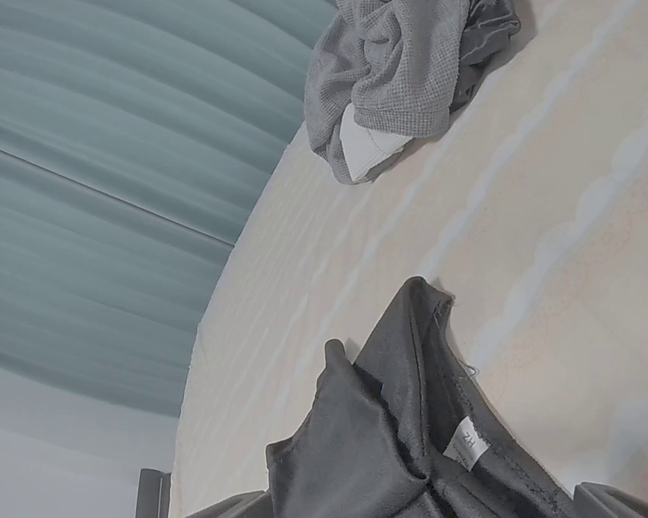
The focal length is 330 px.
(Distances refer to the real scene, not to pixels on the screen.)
point-to-point distance pixel (624, 196)–pixel (153, 483) - 2.788 m
point-to-point distance pixel (586, 501)–pixel (367, 97) - 0.296 m
point-to-point distance pixel (621, 253)–pixel (240, 469) - 0.458 m
depth reading for pixel (240, 469) - 0.382 m
farther from viewpoint pixel (621, 253) vs pixel (586, 501) - pixel (621, 253)
distance camera to pixel (367, 97) - 0.271 m
deeper of pixel (624, 196) and pixel (153, 483) - pixel (153, 483)
pixel (292, 131) depth from viewpoint - 1.541 m
